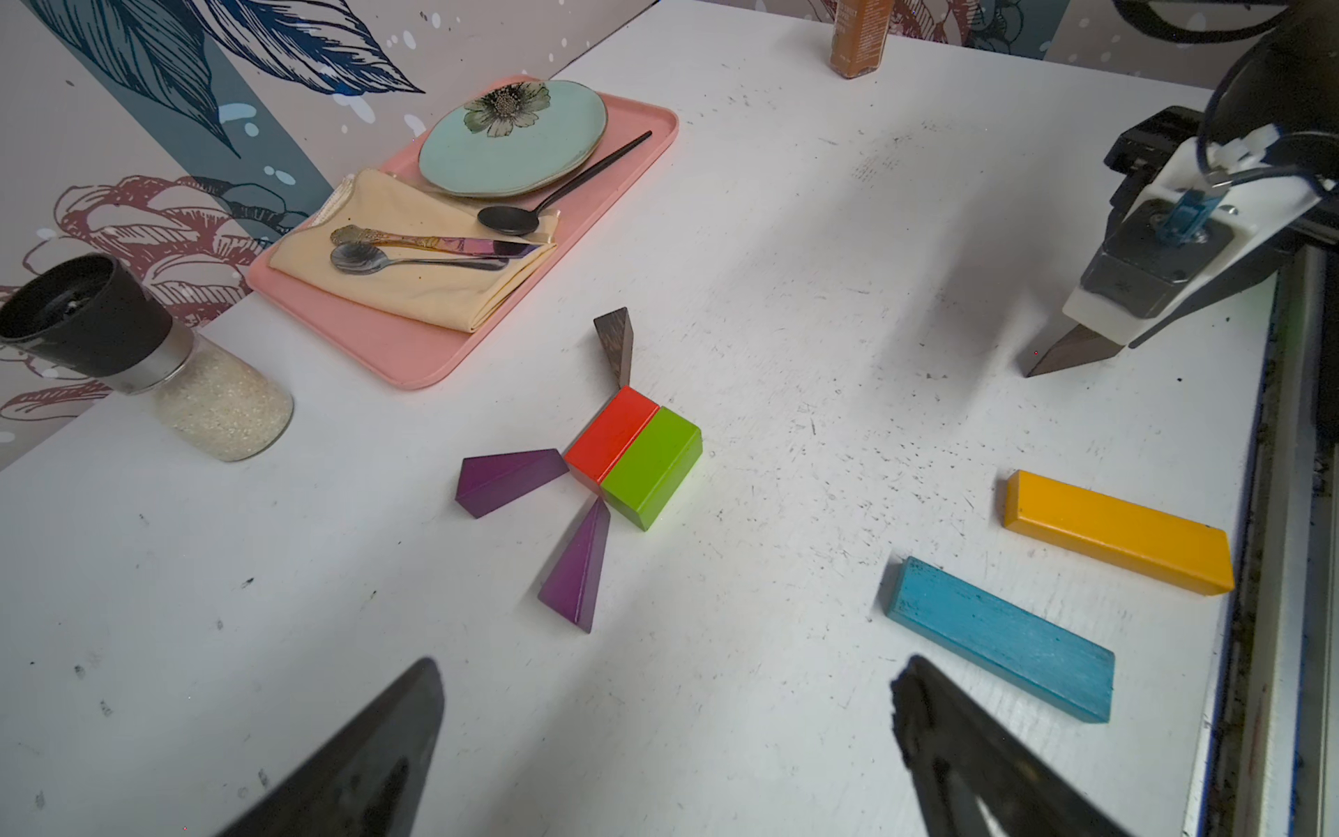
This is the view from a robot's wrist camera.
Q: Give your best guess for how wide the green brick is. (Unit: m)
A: 0.036 m
